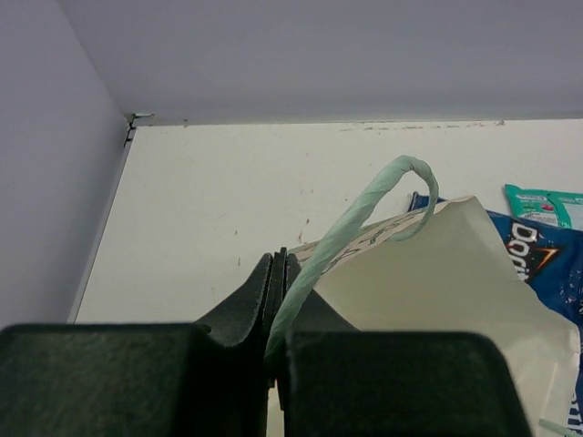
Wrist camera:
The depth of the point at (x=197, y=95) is 63.5 centimetres.
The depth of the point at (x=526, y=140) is 59.6 centimetres.
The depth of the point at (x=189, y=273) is 49.5 centimetres.
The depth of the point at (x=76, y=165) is 53.9 centimetres.
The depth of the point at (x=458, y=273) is 22.3 centimetres.
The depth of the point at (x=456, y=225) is 22.9 centimetres.
